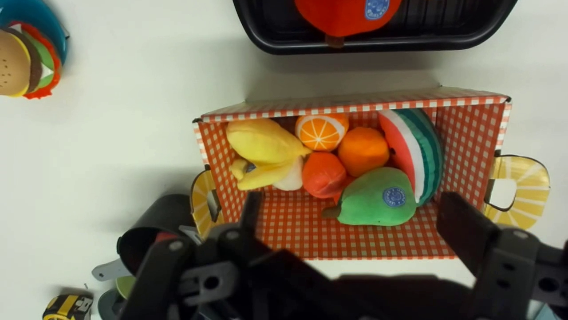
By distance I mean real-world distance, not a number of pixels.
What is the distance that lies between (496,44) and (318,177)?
0.729ft

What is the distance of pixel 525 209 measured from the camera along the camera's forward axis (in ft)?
0.872

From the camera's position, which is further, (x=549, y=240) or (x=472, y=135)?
(x=549, y=240)

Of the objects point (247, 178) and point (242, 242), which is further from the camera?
point (247, 178)

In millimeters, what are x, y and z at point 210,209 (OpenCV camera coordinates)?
(-74, 47, 315)

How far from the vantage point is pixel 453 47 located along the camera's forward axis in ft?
1.002

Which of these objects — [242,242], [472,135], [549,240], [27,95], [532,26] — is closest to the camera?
[242,242]

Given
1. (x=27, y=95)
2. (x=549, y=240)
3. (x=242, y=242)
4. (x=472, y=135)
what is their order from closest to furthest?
(x=242, y=242) < (x=472, y=135) < (x=27, y=95) < (x=549, y=240)

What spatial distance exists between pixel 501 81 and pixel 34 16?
1.646 ft

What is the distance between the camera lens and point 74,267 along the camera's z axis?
22.48 inches

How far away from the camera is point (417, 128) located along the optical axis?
12.52 inches

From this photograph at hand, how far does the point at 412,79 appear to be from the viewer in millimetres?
351

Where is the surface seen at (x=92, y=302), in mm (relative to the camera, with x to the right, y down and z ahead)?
(-357, 261, 601)

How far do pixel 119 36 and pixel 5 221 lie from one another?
394 millimetres

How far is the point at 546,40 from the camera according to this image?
1.050 feet

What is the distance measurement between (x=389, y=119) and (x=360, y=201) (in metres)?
0.088

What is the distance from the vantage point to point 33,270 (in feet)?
1.924

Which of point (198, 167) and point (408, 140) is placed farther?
point (198, 167)

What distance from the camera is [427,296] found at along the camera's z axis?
88 millimetres

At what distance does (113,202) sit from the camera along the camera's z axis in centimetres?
48.4

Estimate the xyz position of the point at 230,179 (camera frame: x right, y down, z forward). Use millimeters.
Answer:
(-60, 20, 346)

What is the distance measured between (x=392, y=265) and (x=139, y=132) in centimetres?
41.4

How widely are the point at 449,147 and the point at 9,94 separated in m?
0.463
